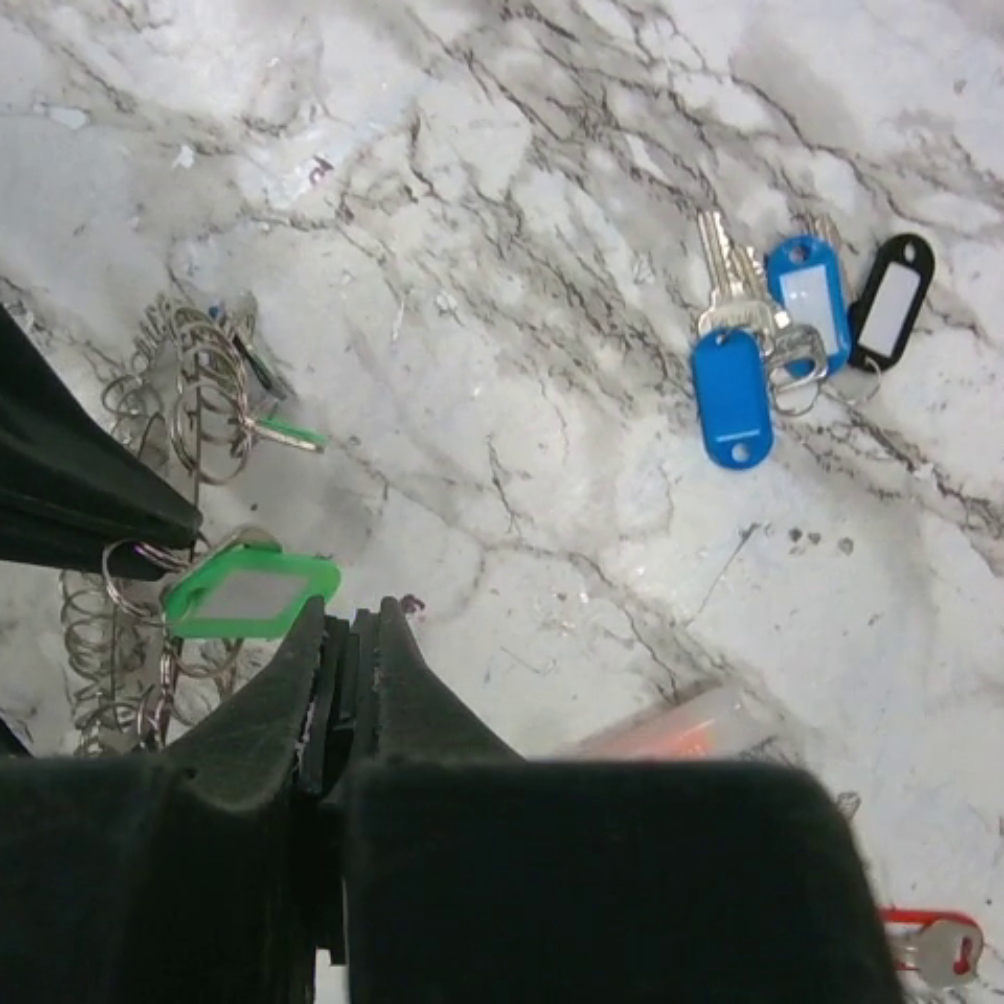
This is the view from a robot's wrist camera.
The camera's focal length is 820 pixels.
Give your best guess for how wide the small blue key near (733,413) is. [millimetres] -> Roughly 22mm
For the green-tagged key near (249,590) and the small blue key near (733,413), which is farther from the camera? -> The small blue key
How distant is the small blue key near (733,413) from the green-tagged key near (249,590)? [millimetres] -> Roughly 189mm
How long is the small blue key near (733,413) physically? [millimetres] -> Roughly 48mm
